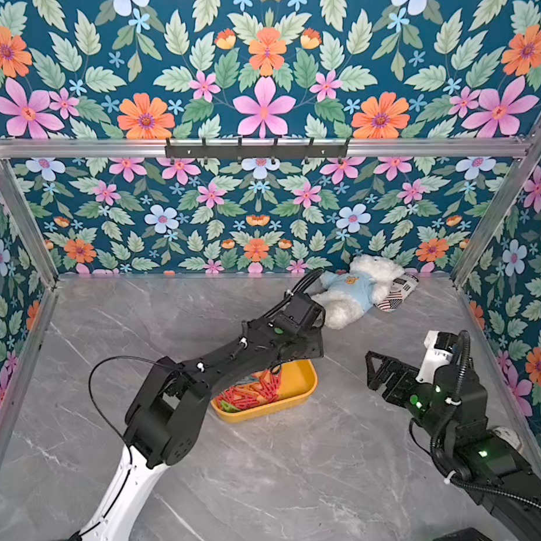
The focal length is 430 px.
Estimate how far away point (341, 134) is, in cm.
94.8
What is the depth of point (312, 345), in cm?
88.8
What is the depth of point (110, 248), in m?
1.198
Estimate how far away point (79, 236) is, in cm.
116.1
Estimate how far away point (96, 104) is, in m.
0.888
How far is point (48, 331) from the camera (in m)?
1.116
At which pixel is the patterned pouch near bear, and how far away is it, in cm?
(402, 286), 115.9 cm
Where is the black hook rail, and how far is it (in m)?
(176, 150), 0.934 m
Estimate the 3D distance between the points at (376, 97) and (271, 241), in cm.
42.9
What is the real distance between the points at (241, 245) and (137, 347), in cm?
39.4
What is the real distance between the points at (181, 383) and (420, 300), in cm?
82.5
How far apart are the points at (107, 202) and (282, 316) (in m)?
0.575
